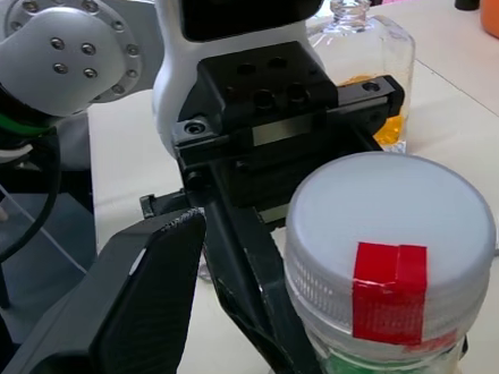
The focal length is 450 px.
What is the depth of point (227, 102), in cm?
12.4
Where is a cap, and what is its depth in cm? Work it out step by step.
Position in the image: (389, 245)
Endpoints: (287, 240), (487, 273)
Size in pixels = √((487 − 287)² + (273 − 240)²) = 203 px
Actual size ≈ 3.5 cm
Depth = focal length × actual size ÷ size in pixels = 450 × 3.5 ÷ 203 = 7.8 cm
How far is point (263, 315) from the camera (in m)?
0.099
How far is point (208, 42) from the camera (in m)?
0.132
